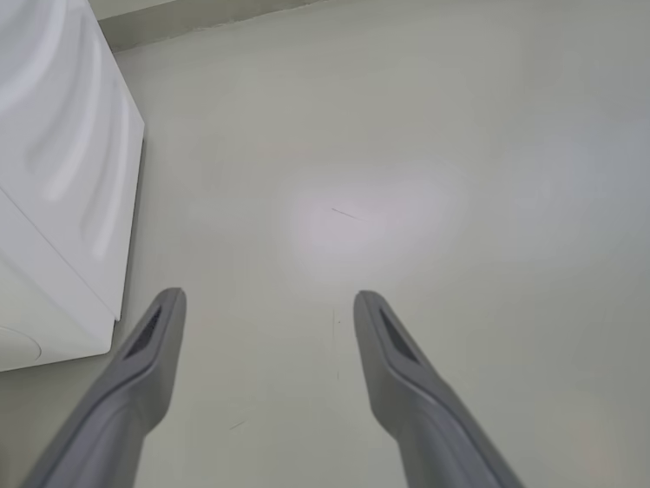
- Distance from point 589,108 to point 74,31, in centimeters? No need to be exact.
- Roughly 62 cm in a straight line.
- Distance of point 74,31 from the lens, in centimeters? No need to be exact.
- That's 42 cm.
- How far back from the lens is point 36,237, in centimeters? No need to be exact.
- Estimated at 31 cm.
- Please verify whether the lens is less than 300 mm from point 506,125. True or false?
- False.
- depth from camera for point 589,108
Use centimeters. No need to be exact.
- Around 57 cm.
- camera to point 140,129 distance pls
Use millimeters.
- Point 140,129 sits about 600 mm away.
